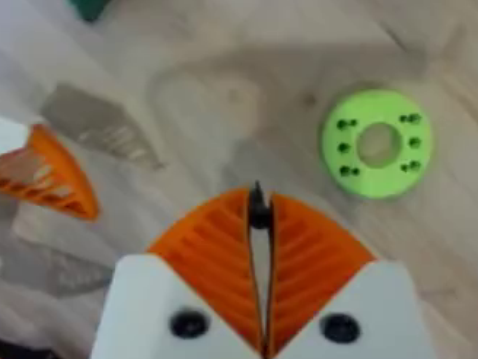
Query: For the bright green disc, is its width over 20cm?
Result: no
